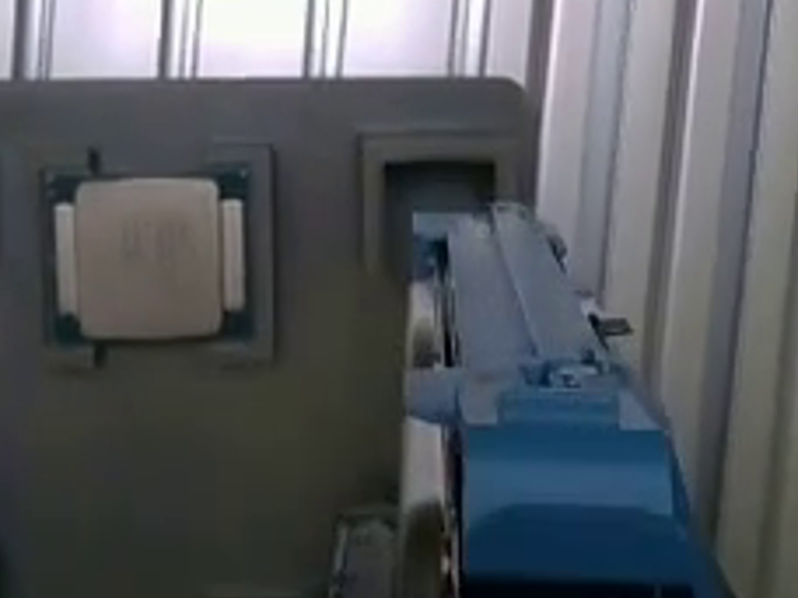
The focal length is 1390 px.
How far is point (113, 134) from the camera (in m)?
0.37
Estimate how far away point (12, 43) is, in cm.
37.2
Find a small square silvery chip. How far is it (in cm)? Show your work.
Pixel: (138, 274)
Endpoints: (57, 260), (222, 260)
Apparent size = 222 - 57 = 165 px
Physical size: about 4.3 cm
Depth = focal length * physical size / apparent size = 1390 * 4.3 / 165 = 36.2 cm
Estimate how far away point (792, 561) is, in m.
0.40
